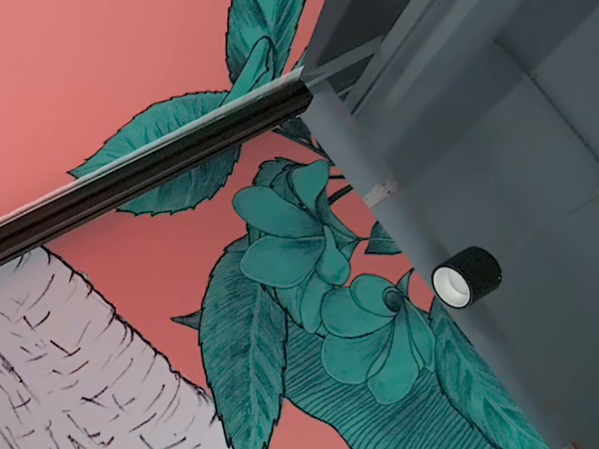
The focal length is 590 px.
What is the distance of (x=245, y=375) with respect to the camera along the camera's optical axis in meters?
0.663

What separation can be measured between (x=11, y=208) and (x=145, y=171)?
0.172 meters

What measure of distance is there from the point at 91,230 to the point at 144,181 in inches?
3.39

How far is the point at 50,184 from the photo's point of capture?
0.639m

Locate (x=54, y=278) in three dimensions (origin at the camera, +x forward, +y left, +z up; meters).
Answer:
(0.639, 0.277, -0.054)

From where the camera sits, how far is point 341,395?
688 mm

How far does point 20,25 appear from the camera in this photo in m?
0.448

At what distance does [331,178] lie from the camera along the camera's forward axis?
0.822m

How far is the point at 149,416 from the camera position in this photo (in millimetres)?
607

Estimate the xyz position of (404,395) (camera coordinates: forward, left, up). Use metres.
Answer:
(0.711, -0.108, -0.180)

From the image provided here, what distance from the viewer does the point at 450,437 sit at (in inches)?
27.79

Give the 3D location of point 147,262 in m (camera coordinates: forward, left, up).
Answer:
(0.686, 0.177, -0.040)

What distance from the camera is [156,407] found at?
613 millimetres

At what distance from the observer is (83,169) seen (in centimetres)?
66.1

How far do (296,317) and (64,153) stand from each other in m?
0.316
